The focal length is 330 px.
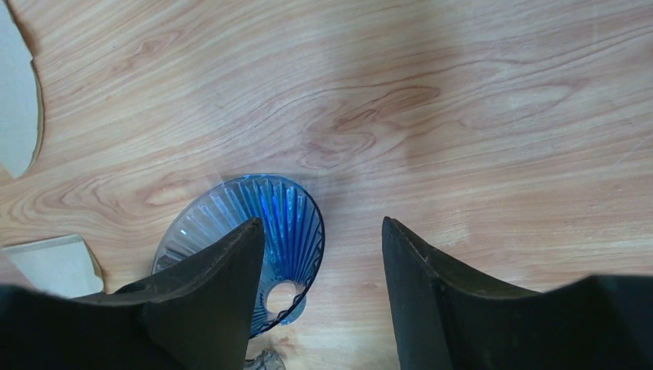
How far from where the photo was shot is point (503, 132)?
0.494 feet

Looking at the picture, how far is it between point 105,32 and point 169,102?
47mm

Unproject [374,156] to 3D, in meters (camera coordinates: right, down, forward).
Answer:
(0.027, -0.014, 0.173)

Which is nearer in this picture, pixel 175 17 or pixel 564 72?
pixel 564 72

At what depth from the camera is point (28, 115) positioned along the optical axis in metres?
0.22

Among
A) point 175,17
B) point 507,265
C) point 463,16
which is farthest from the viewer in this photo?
point 507,265

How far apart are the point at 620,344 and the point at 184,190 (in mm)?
223

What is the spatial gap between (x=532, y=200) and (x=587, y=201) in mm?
24

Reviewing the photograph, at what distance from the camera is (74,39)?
182mm

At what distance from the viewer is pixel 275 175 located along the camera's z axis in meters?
0.19

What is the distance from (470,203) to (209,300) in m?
0.14

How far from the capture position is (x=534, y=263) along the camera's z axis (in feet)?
0.59

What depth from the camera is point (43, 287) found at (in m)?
0.33

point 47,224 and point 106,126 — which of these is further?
point 47,224

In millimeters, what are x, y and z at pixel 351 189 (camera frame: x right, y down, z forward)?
(16, 3, 187)

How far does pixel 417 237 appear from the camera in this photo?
0.371 ft

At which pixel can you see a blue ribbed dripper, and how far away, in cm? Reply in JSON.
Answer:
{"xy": [296, 220], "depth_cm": 17.7}

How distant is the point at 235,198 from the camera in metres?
0.19
